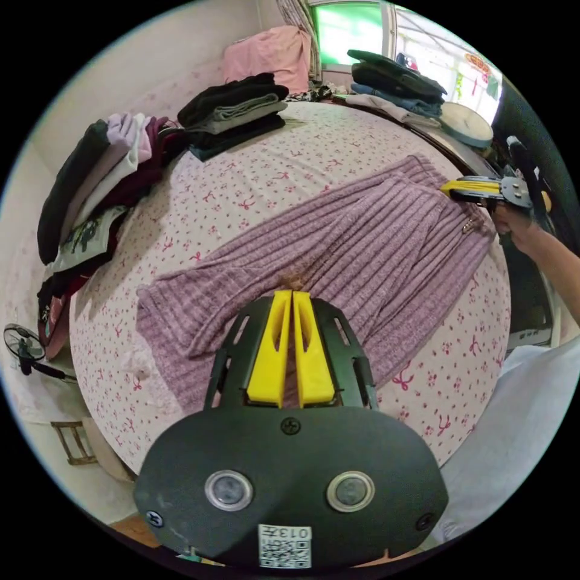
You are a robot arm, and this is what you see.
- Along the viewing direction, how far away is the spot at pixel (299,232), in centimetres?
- approx. 18.9 cm
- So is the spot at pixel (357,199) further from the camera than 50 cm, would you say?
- no
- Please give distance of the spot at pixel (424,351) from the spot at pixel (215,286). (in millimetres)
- approx. 242 mm
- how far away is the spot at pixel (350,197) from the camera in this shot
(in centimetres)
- approx. 20.2 cm
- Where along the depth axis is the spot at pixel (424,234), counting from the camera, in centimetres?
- approx. 16.6 cm
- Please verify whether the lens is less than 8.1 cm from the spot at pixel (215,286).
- no
